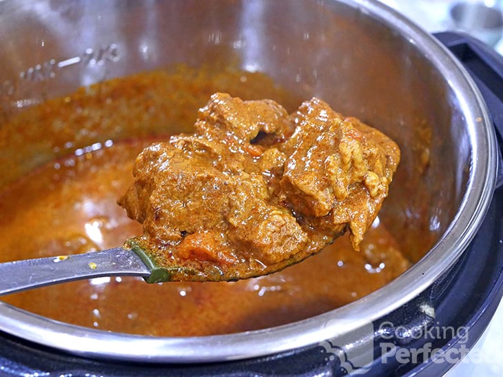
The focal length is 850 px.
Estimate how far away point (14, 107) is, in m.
0.43
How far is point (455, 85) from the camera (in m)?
0.36
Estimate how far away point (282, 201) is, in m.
0.33
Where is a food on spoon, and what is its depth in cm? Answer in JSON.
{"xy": [258, 188], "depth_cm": 32.5}
